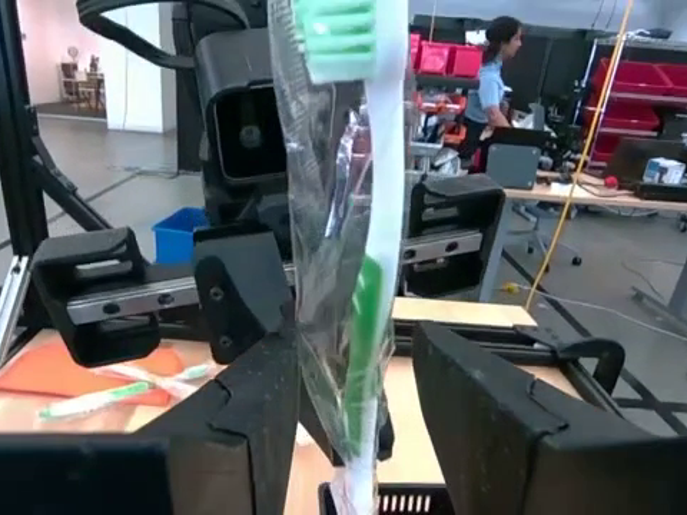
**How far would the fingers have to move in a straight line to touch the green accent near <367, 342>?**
About 1.0 centimeters

